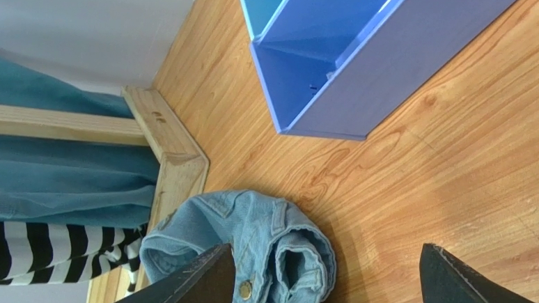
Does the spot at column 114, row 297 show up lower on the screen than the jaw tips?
yes
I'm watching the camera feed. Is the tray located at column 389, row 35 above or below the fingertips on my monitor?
above
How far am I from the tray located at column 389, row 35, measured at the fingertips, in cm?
13.5
